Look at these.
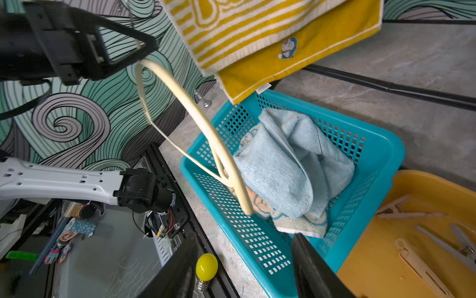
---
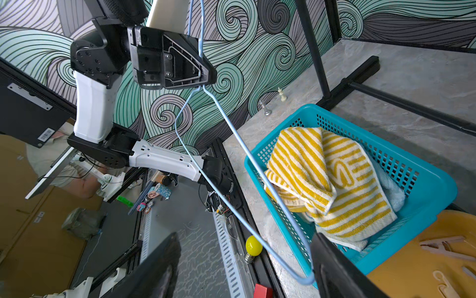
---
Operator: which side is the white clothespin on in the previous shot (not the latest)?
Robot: Right
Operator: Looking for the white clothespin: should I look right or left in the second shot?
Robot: Right
